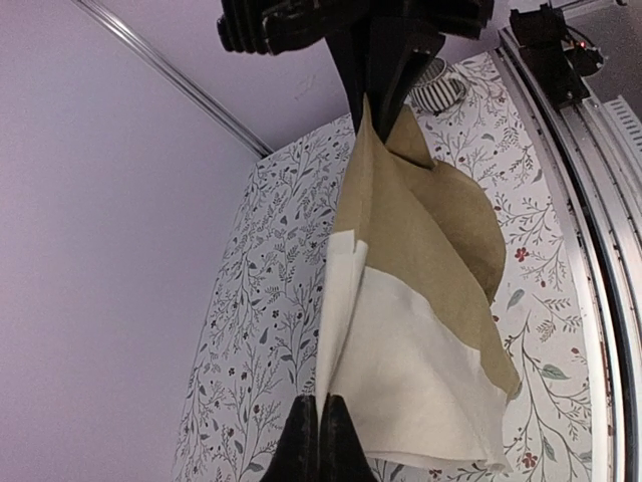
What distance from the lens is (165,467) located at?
539mm

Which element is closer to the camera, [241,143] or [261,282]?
[261,282]

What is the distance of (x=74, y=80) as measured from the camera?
1.928 feet

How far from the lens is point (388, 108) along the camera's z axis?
0.173 meters

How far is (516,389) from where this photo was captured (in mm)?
290

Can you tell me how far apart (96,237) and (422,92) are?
0.676m

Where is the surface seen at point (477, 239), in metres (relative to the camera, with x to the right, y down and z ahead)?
(0.124, 0.003, 0.247)

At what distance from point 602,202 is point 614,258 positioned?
0.253ft

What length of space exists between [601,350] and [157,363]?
2.395 ft

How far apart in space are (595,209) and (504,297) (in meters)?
0.162

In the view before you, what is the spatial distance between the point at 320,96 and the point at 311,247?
43.7 centimetres

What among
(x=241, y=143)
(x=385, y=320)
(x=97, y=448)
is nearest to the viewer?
(x=385, y=320)

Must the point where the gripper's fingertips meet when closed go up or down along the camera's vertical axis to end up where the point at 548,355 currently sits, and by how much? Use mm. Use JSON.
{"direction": "down", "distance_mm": 74}

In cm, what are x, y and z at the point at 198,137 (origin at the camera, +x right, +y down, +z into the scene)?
(-32.0, -26.3, 84.8)

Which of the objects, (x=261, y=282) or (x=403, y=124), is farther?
(x=261, y=282)

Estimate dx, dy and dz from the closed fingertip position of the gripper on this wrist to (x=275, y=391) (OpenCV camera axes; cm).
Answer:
(-6.8, 19.3, 40.8)

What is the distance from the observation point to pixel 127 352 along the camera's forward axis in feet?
1.874

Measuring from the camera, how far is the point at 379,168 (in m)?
0.158

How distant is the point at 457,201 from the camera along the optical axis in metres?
0.231

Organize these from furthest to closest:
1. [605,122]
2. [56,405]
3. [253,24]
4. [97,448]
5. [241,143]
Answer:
[241,143]
[97,448]
[56,405]
[605,122]
[253,24]

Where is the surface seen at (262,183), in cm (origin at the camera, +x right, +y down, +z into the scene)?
(-14.8, -13.9, 88.7)

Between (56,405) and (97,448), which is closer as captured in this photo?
(56,405)

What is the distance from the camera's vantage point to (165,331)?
0.648m

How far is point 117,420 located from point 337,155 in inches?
27.84

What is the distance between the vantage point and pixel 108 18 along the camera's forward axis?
2.136 ft

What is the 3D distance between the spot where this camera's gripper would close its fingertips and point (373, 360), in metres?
0.030

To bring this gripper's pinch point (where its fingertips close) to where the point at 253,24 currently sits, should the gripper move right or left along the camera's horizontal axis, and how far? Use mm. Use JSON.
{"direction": "left", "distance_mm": 19}
